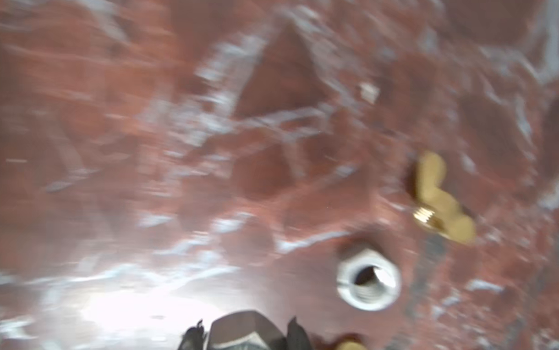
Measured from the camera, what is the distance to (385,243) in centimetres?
15.2

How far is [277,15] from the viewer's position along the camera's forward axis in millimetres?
130

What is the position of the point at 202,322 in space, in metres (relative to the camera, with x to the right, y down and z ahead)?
(-0.039, 0.069, 0.155)

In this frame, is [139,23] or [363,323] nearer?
[139,23]

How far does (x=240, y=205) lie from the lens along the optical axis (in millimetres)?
145

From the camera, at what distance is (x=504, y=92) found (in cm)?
14.2

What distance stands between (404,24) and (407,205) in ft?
0.239

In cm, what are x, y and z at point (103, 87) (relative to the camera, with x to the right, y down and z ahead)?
(-8.1, -3.7, 13.2)

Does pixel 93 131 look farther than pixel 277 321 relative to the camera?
No

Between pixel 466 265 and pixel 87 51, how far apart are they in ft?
0.639

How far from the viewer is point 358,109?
140mm

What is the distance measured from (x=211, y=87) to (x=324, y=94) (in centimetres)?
5.0

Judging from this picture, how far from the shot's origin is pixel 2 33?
124 millimetres

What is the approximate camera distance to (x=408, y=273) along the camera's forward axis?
6.10 inches

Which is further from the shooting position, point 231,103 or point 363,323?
point 363,323

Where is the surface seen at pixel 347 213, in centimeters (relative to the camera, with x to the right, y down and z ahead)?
(3.0, 1.6, 14.8)

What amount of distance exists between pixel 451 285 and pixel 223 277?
10.6 centimetres

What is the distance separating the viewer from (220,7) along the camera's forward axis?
0.421ft

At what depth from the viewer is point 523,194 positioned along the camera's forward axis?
0.150m

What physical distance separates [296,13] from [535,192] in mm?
126

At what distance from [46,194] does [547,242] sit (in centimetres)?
23.3
